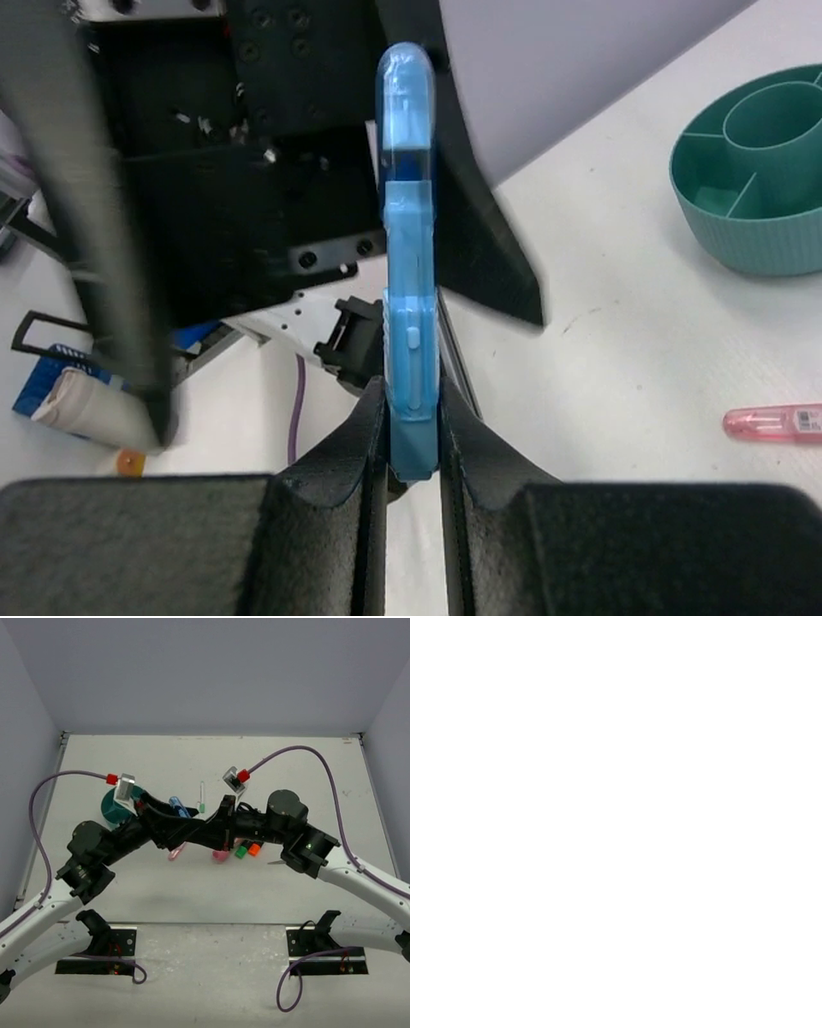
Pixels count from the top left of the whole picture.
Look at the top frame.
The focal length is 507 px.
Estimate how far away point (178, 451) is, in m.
0.815
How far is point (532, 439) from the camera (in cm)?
46.8
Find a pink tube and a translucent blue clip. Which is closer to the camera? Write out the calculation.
Pink tube: pixel (777, 425), depth ≈ 35.3 cm
Translucent blue clip: pixel (409, 246), depth ≈ 10.8 cm
Compare the depths: 10.8 < 35.3
Answer: translucent blue clip
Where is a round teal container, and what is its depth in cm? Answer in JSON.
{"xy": [758, 179], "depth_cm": 36.5}
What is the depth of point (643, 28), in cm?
61.8
